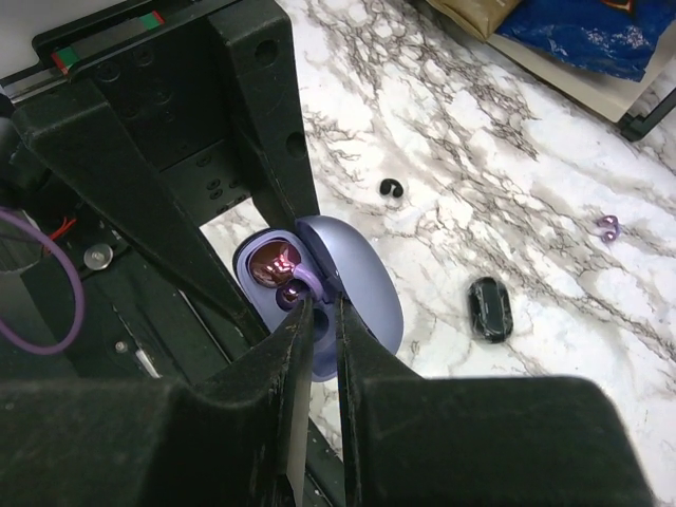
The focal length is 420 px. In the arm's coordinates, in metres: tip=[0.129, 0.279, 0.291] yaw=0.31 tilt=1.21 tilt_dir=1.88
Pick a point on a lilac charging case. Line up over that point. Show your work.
Lilac charging case: at (334, 250)
Going straight down, the gripper lands at: (324, 311)
Gap right in the image ≈ 0.004 m
Gap up in the image ≈ 0.016 m
Image right, in the arm's axes = (cos(yaw), sin(yaw)) = (cos(0.31), sin(0.31)) = (0.952, 0.305)
Image up, in the arm's axes = (-sin(yaw), cos(yaw)) = (-0.305, 0.952)
Move = gap right × image right + gap up × image up = 0.004 × (0.952, 0.305) + 0.016 × (-0.305, 0.952) = (-0.001, 0.016) m
New position = tip + move = (0.129, 0.279) + (-0.001, 0.016) = (0.128, 0.295) m
Length of the move = √((-0.001)² + 0.016²) = 0.016 m
Lined up before moving (within 0.02 m)? 0.016 < 0.02, so yes
